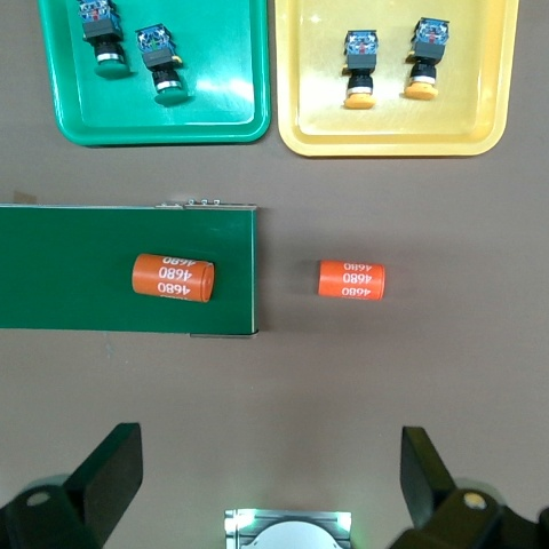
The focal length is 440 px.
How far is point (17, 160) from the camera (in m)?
0.553
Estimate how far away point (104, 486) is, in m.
0.122
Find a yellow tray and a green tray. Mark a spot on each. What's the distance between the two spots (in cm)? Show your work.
Yellow tray: pixel (463, 122), depth ≈ 53.8 cm
Green tray: pixel (16, 265), depth ≈ 51.5 cm
Difference across the image ≈ 56.1 cm
Depth difference = 53.8 - 51.5 = 2.3 cm
Straight-line distance = √(difference across the image² + depth difference²) = √(56.1² + 2.3²) = 56.1 cm
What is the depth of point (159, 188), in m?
0.562
